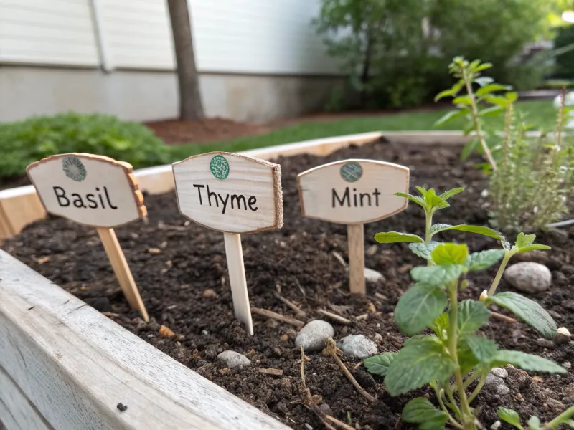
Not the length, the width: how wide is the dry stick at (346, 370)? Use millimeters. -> That'd be about 4 mm.
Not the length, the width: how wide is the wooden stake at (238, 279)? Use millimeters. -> That'd be about 12 mm.
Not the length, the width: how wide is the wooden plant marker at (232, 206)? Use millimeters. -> That'd be about 67 mm.
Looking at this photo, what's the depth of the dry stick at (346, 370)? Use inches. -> 13.3 in.
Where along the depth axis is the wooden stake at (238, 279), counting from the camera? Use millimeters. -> 384 mm.
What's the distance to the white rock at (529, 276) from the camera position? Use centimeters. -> Roughly 44.0 cm from the viewpoint.
